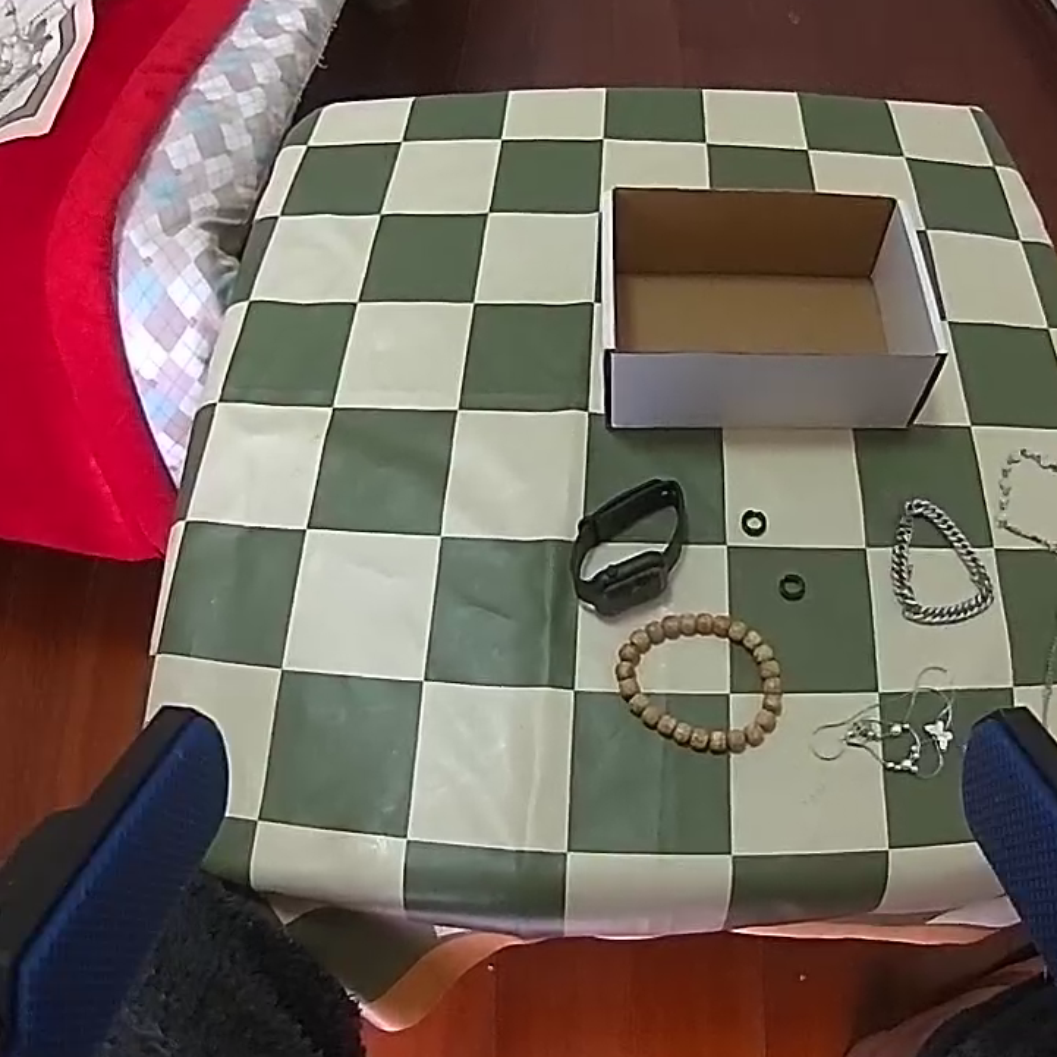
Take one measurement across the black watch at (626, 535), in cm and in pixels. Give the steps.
Real span ≈ 5.7 cm
Edge pixels: (614, 497), (648, 601)
Span in pixels = √((648 − 614)² + (601 − 497)²) = 109 px
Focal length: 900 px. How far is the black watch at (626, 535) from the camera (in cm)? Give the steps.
Depth = focal length × real span / span in pixels = 900 × 5.7 / 109 = 47.1 cm
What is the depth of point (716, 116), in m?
0.66
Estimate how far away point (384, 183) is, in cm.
62.3
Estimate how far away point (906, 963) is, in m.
0.73
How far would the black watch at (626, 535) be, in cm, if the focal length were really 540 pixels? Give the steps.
Depth = focal length × real span / span in pixels = 540 × 5.7 / 109 = 28.2 cm
